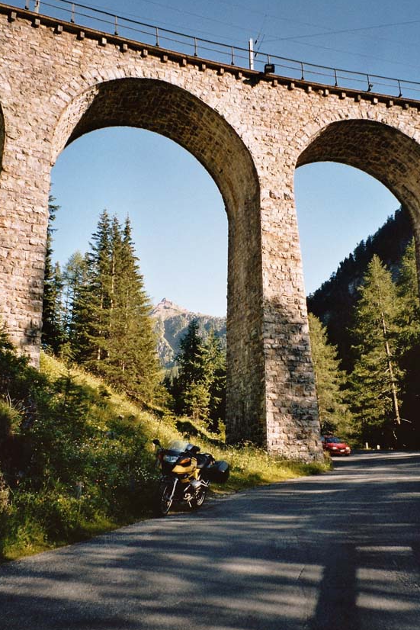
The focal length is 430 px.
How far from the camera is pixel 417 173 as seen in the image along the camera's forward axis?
19.2 meters

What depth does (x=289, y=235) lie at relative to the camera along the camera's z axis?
1590 cm

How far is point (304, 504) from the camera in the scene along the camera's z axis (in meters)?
7.06

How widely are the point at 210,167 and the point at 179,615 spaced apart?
58.6 ft

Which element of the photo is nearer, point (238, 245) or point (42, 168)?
point (42, 168)

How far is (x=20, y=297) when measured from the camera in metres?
12.2

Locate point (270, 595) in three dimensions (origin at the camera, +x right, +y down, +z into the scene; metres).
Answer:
(0.46, 2.13, 3.23)

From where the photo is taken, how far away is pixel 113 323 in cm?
2712

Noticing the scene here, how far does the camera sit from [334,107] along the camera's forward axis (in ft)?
57.6

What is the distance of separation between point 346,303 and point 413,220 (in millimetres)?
60947

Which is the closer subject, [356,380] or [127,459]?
[127,459]

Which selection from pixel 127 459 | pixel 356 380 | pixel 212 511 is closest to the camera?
pixel 212 511

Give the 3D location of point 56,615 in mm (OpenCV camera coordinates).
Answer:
(-1047, 2051, 2908)

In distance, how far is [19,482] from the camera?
19.5ft

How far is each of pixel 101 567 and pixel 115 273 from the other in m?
29.2

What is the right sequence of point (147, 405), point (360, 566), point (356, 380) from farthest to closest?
point (356, 380), point (147, 405), point (360, 566)

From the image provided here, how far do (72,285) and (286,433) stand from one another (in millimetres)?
34202

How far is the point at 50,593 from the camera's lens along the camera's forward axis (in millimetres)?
3322

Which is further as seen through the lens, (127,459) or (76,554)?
(127,459)

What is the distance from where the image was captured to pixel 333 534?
16.4ft

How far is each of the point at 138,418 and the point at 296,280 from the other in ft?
23.9

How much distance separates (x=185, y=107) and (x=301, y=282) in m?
8.05

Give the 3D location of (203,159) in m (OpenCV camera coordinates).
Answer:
(-0.26, -6.64, 18.59)
